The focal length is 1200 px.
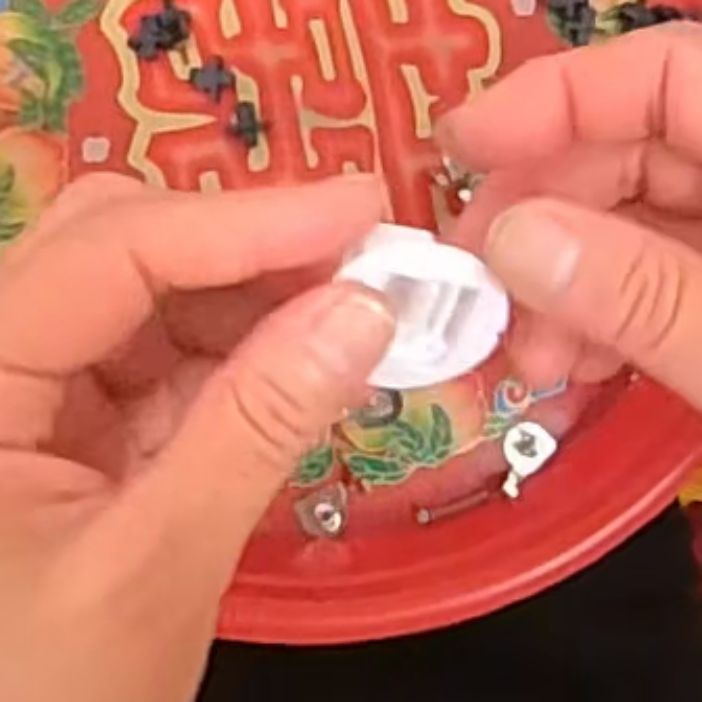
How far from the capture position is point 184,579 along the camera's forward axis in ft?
0.628

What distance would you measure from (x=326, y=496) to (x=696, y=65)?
0.475 ft

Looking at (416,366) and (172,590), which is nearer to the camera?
(172,590)

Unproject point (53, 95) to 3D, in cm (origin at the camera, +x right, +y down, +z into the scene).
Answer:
(-7.2, -6.2, 29.3)

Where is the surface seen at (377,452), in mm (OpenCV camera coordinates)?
(7, 24, 297)

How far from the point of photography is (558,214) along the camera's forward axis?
19.1cm

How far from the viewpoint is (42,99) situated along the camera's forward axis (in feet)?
0.959

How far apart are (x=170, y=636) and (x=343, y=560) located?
0.102 metres

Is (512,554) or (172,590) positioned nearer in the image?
(172,590)

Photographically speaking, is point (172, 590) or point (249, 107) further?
point (249, 107)

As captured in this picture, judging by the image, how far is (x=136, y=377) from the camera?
0.753 feet

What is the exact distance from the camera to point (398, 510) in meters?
0.298

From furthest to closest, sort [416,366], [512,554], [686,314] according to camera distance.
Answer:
1. [512,554]
2. [416,366]
3. [686,314]

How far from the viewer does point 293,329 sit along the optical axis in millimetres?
198

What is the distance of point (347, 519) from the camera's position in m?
0.298

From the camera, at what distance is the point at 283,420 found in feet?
0.646

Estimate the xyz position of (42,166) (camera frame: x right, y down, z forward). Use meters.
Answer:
(-0.074, -0.045, 0.292)

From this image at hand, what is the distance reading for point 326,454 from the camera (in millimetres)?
298

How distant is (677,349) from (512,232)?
0.105 ft

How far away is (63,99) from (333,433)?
0.342 ft

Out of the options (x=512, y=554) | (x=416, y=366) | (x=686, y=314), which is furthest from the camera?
(x=512, y=554)

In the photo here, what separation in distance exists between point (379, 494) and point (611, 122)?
0.411ft

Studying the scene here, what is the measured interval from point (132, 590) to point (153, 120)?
0.142 m
